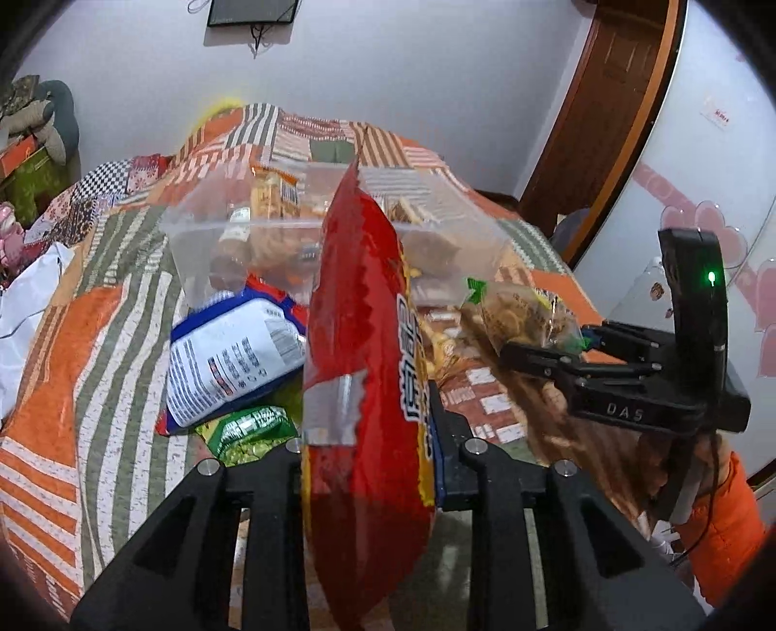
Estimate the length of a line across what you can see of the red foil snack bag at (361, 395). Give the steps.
Actual size ≈ 3.3 cm
Endpoints: (303, 397), (423, 393)
Size in the image = √((423 − 303)² + (397 − 393)²) = 120 px
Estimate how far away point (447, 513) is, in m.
0.123
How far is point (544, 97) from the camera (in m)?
1.510
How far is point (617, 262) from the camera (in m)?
0.972
